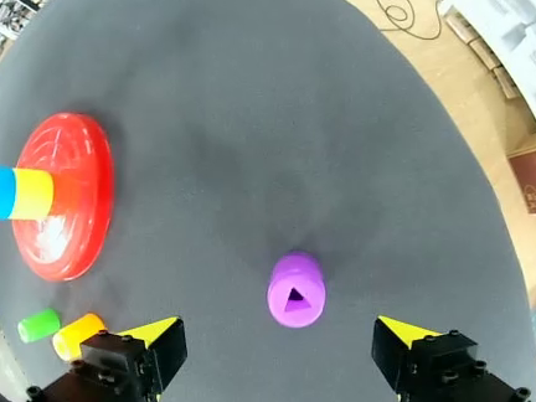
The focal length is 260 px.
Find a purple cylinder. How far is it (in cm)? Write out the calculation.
Position in the image: (295, 293)
Edge pixels: (268, 290), (325, 290)
Size in the image = 325 - 268 = 57 px
Physical size ≈ 3.0 cm
Distance from the camera = focal length * physical size / size in the image = 260 * 3.0 / 57 = 13.7 cm
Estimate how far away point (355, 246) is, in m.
0.185
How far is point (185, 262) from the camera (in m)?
0.193
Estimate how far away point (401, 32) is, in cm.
87.6
